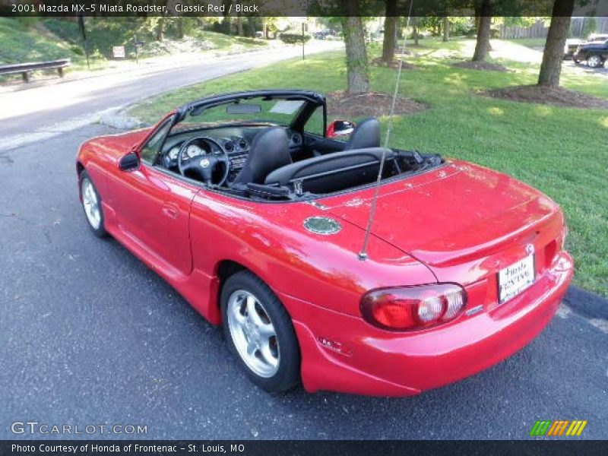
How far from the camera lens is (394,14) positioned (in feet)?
55.5

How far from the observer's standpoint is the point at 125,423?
2465 millimetres

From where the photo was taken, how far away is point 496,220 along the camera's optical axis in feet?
8.07

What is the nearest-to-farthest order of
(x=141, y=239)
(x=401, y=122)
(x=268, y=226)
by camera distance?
(x=268, y=226) < (x=141, y=239) < (x=401, y=122)

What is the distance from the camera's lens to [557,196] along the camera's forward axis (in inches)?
204

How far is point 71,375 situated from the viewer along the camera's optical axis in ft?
9.18

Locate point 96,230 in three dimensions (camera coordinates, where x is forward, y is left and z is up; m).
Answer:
(4.58, 1.96, -0.03)

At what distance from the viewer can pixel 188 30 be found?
39.0 meters

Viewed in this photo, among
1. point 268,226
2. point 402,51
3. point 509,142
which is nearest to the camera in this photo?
point 402,51

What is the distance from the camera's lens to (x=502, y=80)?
14.2 m

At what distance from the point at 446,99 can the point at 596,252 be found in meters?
7.85

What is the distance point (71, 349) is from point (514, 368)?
8.84 feet

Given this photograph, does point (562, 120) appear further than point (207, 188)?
Yes

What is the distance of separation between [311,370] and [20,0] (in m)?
37.4

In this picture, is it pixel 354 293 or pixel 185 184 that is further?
pixel 185 184

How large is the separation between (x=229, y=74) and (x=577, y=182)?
48.1 feet

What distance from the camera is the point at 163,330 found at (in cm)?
322

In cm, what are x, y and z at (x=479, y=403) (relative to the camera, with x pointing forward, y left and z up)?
(260, -94, -94)

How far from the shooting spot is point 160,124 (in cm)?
346

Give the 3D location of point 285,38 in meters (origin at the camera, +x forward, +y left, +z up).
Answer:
(53.12, 2.03, 20.72)

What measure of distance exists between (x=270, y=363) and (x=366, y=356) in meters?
0.74

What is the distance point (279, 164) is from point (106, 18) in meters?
37.8
